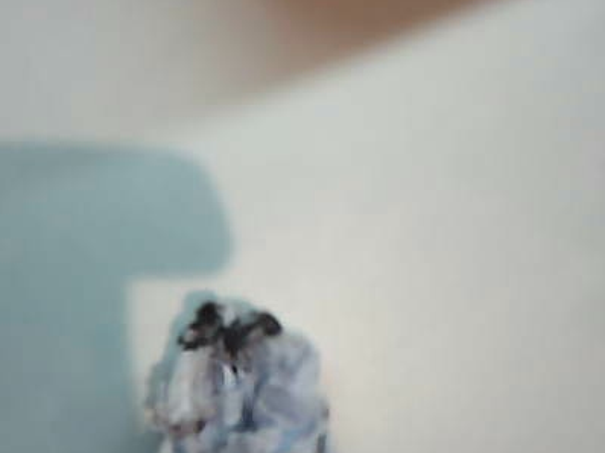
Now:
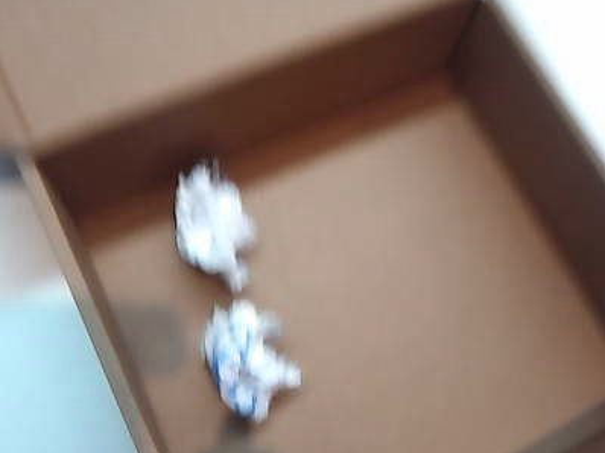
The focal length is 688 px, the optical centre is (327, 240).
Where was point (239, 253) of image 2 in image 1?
out of view
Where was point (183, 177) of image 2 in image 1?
out of view
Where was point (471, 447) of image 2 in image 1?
out of view
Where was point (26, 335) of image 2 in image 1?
out of view
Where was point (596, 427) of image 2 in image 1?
out of view
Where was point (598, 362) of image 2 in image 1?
out of view
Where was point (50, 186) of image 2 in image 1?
out of view
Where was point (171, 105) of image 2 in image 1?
out of view
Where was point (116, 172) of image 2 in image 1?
out of view
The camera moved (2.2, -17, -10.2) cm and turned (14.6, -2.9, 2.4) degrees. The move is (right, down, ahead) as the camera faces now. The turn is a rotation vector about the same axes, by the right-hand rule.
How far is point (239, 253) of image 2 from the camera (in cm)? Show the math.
Same point in image 1: out of view, so can't triangulate
Depth ≈ 31.0 cm
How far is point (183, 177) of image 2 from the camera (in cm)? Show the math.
Same point in image 1: out of view, so can't triangulate
Depth ≈ 31.9 cm
